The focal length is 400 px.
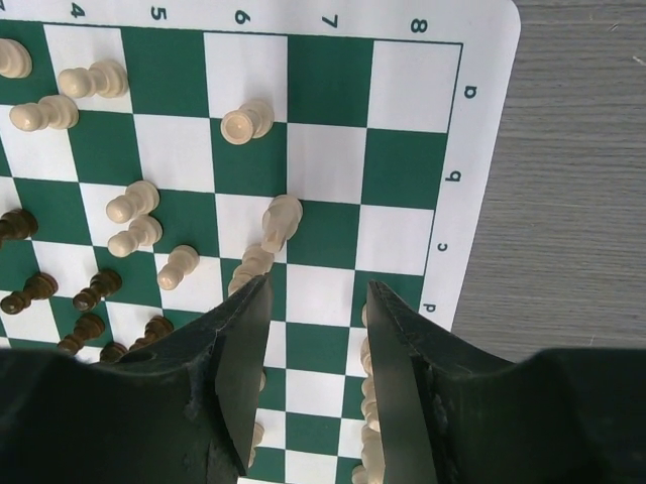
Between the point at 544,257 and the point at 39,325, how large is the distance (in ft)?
0.987

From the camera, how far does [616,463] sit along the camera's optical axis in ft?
0.097

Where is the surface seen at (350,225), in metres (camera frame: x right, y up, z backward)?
(0.013, 0.008, -0.202)

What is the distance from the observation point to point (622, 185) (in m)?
0.182

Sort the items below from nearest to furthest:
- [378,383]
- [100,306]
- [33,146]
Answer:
[378,383]
[33,146]
[100,306]

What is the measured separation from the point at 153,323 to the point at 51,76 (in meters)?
0.137

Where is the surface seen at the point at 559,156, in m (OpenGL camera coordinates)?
(0.107, 0.039, -0.179)

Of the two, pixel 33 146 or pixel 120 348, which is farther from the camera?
pixel 120 348

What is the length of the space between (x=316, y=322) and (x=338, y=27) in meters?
0.151

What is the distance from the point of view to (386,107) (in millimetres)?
177

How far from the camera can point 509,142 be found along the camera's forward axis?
0.586 feet

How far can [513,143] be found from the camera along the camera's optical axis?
0.179 m

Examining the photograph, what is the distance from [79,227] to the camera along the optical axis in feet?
0.710

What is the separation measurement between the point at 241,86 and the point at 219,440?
0.149 metres

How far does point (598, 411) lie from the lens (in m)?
0.032

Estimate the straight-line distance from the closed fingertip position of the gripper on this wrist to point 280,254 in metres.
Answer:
0.068

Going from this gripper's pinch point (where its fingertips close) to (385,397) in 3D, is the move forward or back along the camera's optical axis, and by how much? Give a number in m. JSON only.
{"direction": "back", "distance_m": 0.043}

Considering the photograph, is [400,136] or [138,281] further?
[138,281]

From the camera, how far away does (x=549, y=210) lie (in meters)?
0.190

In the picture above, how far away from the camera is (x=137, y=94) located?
0.184 metres

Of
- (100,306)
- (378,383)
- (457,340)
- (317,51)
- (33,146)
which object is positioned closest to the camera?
(457,340)

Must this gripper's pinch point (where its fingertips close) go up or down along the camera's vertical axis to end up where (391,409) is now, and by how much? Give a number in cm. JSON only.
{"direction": "down", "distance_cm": 2.3}

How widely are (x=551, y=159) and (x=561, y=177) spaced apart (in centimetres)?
1.1

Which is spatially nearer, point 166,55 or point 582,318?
point 166,55

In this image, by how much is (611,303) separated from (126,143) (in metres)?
0.263

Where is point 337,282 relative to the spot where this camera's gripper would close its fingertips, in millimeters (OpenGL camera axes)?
(10, -5, -67)

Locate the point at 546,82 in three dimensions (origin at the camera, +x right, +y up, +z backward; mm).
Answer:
(95, 68, -167)
